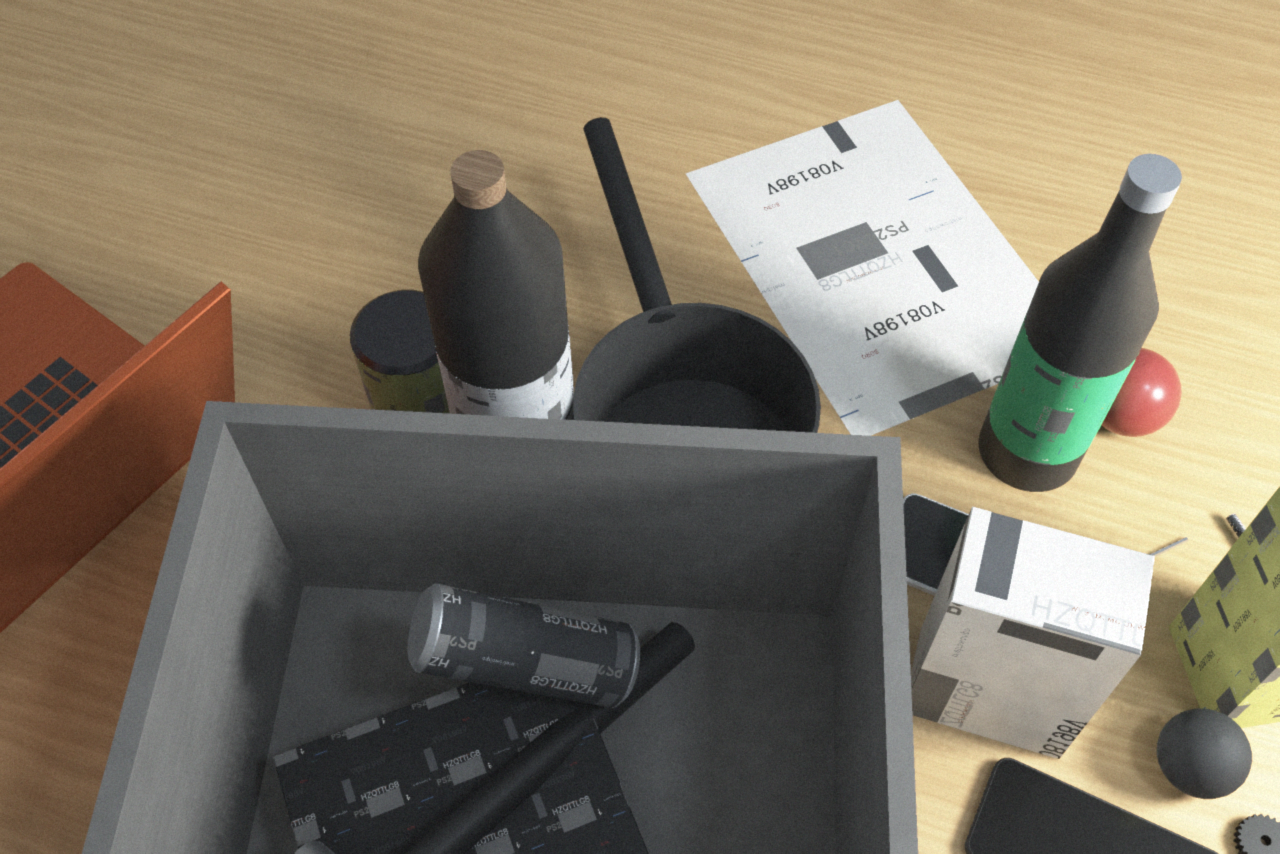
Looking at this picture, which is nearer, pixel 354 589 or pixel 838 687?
pixel 838 687

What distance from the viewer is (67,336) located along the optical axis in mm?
1079

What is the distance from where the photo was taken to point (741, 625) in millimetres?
956

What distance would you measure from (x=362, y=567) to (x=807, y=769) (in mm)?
328

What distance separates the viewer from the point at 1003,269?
112.6cm

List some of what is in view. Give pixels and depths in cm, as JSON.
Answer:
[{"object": "bottle", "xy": [1079, 339], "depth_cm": 86.0}]

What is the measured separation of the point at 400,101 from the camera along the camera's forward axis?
1230 mm

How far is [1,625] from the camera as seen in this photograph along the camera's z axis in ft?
3.118

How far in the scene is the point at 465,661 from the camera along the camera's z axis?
80.1 centimetres

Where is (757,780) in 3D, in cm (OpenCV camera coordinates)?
(7.7, 23.1, 89.8)

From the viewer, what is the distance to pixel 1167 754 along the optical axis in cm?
87.2

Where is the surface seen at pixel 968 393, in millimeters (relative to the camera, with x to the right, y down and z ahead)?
(253, -26, 1062)

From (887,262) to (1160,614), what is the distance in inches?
13.91

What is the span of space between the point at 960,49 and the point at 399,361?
2.081 feet

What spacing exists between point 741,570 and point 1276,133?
67.3cm

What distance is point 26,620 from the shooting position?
963mm

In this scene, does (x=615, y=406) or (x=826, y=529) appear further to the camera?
(x=615, y=406)

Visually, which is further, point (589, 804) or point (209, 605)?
point (589, 804)
